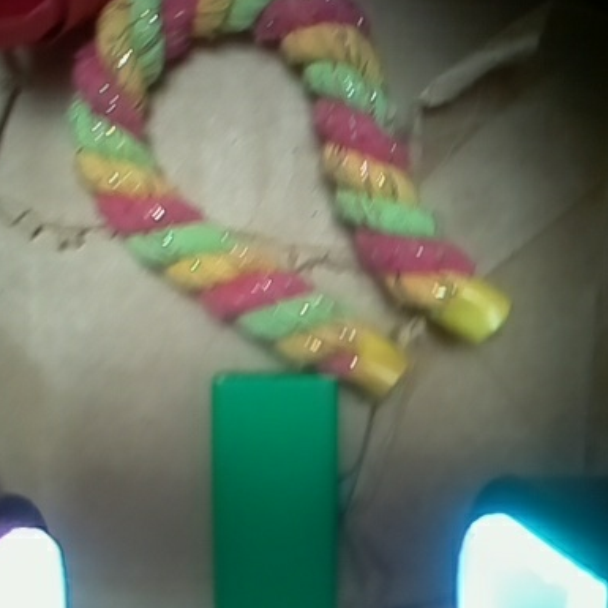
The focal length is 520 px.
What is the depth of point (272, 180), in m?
0.129
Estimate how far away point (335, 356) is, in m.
0.116
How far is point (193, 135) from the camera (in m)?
0.129
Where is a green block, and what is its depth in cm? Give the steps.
Pixel: (275, 501)
Edge pixels: (212, 505), (338, 505)
Apparent size = 338 − 212 = 126 px
Physical size ≈ 2.9 cm
Depth = focal length × physical size ÷ apparent size = 520 × 2.9 ÷ 126 = 12.0 cm
